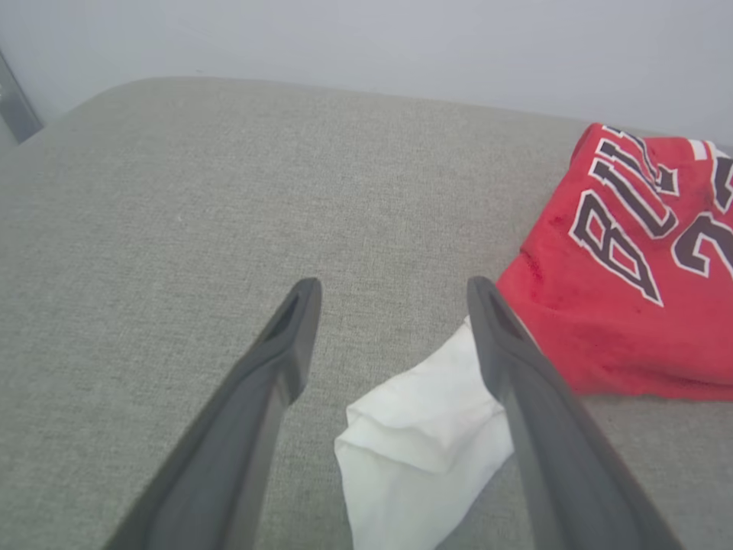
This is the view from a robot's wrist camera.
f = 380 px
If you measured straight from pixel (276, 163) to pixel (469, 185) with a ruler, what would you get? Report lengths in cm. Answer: around 15.0 cm
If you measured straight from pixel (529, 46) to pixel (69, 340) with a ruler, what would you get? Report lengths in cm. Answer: around 59.0 cm
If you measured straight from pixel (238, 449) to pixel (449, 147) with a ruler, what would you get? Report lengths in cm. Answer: around 30.8 cm
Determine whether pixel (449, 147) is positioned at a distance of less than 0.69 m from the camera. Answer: yes
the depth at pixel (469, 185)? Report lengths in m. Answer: around 0.280 m
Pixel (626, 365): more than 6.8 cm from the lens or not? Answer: yes
